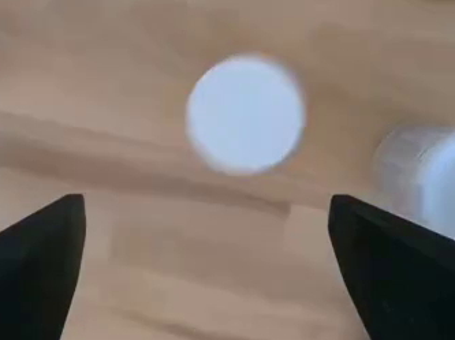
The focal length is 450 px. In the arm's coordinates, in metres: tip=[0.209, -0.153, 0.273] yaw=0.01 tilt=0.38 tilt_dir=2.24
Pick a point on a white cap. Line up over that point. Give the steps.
White cap: at (245, 114)
Where the gripper would land: (236, 171)
Gap right in the picture: about 0.002 m
Gap up in the picture: about 0.023 m
Picture right, in the arm's axes = (cos(yaw), sin(yaw)) = (cos(0.01), sin(0.01)) = (1.000, 0.010)
Picture up, in the arm's axes = (-sin(yaw), cos(yaw)) = (-0.010, 1.000)
Move = gap right * picture right + gap up * picture up = 0.002 * (1.000, 0.010) + 0.023 * (-0.010, 1.000) = (0.002, 0.023) m
Goal = tip + move = (0.209, -0.153) + (0.002, 0.023) = (0.211, -0.130) m
Length of the move = sqrt(0.002^2 + 0.023^2) = 0.023 m
Lined up already (within 0.02 m)? 0.023 >= 0.02, so no
